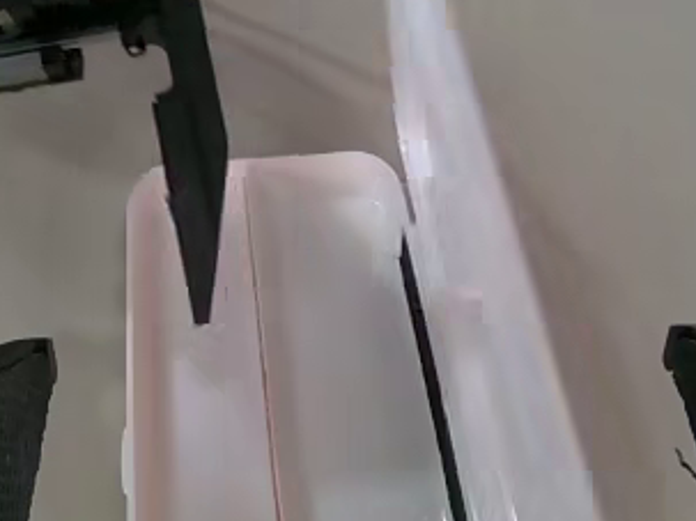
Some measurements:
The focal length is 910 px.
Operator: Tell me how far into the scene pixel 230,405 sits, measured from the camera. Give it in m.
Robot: 0.26m
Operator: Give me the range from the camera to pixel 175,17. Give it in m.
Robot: 0.22m
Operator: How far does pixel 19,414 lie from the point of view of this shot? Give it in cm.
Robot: 9cm
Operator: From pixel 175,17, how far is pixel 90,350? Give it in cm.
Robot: 10cm
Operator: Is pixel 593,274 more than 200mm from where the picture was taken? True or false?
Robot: true
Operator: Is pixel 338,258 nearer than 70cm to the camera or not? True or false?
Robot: true
